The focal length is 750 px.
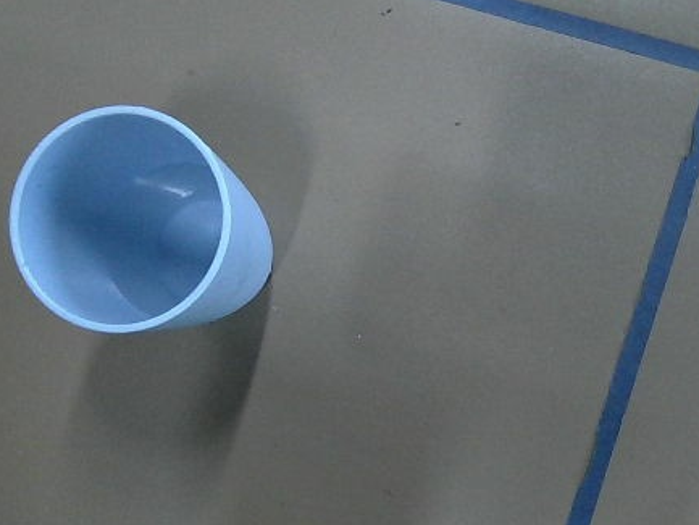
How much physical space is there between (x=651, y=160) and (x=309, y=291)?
169 mm

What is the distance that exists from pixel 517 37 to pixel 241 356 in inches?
7.80

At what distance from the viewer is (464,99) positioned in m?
0.353

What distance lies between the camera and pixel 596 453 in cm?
32.5

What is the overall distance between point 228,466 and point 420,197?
155 millimetres

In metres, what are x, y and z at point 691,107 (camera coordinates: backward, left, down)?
(-0.336, -0.157, -0.071)

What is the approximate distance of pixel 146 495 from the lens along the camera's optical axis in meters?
0.355

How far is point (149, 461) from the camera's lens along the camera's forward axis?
1.169 ft

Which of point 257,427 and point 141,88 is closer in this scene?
point 257,427

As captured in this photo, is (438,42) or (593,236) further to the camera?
(438,42)

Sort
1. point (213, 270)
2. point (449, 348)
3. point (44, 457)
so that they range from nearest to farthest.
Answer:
point (213, 270), point (449, 348), point (44, 457)

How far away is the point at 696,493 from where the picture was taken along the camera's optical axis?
31.7 cm

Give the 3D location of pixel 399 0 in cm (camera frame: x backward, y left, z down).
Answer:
(-36.3, -2.4, -12.4)

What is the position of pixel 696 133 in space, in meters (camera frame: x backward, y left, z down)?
(-0.334, -0.159, -0.059)

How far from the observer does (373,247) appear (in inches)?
13.84

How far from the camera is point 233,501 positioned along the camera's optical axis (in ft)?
1.143

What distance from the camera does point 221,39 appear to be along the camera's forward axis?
1.229ft

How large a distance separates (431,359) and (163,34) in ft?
0.673

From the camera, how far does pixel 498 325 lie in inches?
13.32

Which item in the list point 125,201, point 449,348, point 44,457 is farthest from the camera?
point 44,457

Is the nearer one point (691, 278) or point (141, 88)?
point (691, 278)

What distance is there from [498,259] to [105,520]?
0.729 ft

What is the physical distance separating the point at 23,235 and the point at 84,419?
127mm
